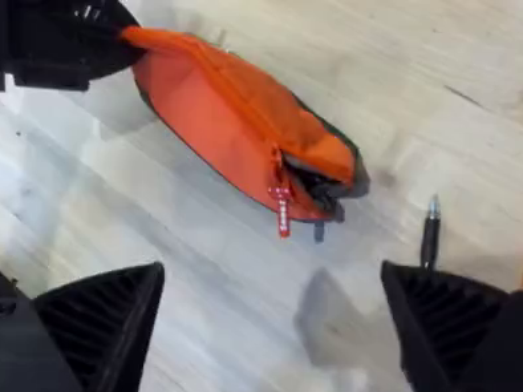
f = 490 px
Do you know how wide the bag at (276, 150) is?
8.4 cm

